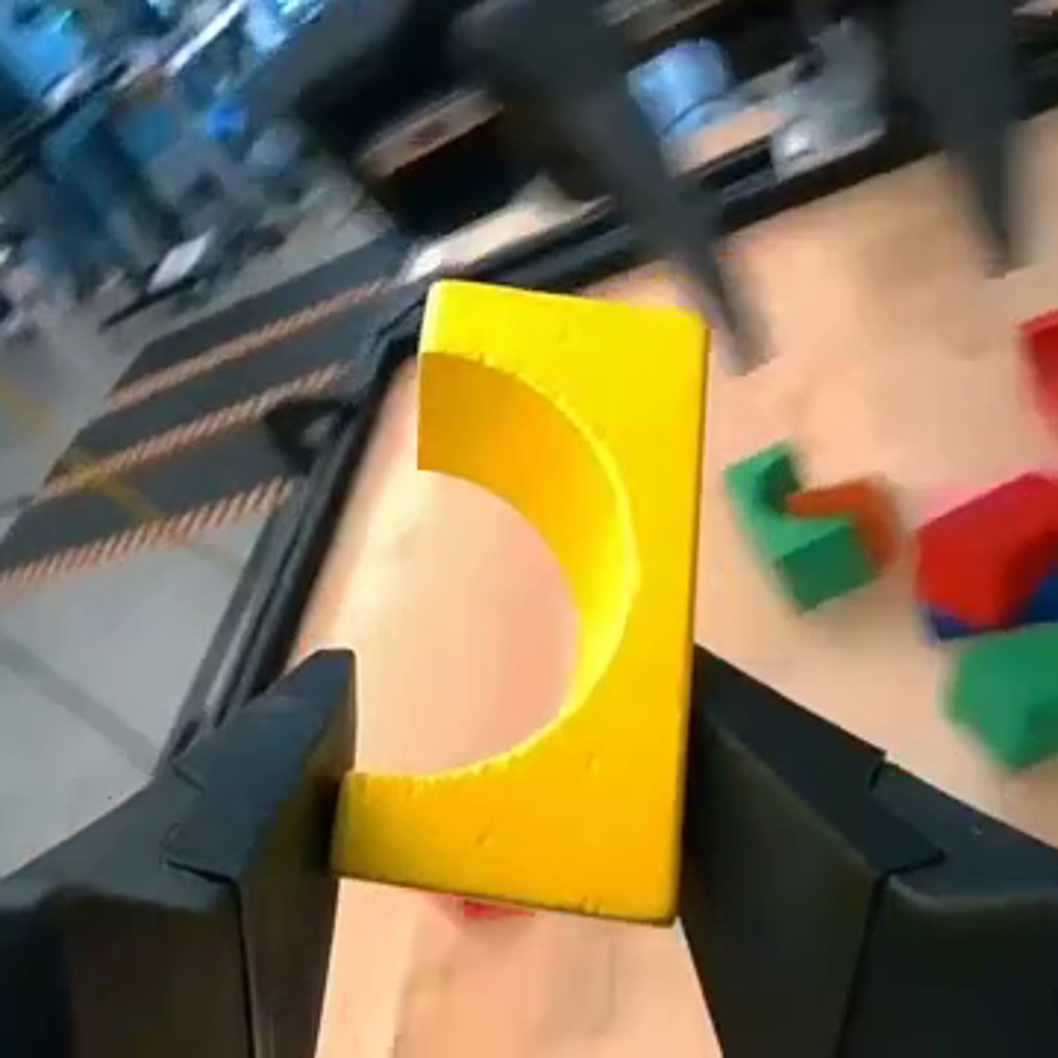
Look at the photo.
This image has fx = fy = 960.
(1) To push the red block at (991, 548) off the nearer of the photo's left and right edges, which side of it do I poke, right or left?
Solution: Left.
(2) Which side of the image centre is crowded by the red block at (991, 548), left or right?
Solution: Right.
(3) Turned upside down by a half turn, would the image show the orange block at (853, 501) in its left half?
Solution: Yes.
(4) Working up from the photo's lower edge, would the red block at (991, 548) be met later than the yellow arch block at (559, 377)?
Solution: No.
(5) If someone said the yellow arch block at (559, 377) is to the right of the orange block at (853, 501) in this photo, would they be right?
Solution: No.
